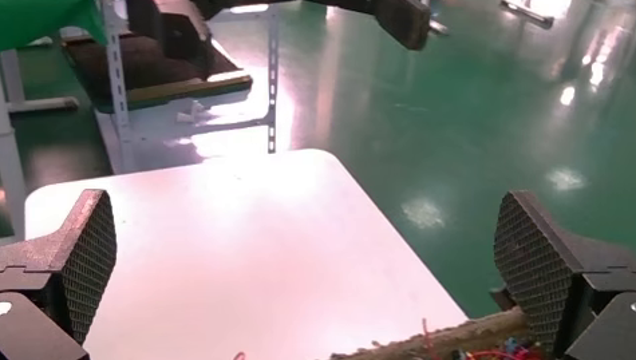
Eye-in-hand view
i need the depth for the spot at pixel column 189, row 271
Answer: around 84.9 cm
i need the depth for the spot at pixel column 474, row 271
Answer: around 187.1 cm
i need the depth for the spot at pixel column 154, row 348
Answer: around 73.0 cm
